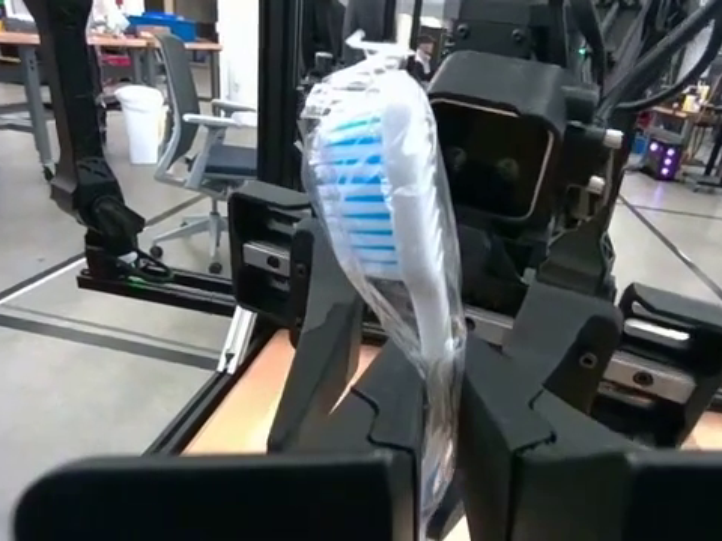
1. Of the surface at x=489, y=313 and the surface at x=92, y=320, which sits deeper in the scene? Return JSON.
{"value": "surface at x=92, y=320"}
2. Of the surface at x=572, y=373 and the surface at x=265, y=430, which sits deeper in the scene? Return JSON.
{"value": "surface at x=265, y=430"}
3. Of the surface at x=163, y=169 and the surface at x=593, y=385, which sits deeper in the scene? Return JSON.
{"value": "surface at x=163, y=169"}
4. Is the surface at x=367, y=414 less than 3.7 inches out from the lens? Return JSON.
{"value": true}
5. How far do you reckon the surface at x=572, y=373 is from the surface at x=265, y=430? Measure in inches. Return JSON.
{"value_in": 15.0}
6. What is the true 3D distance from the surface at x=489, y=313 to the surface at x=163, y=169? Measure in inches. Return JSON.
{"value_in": 100.4}
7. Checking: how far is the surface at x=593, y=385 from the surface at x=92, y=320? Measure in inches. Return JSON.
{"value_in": 91.5}
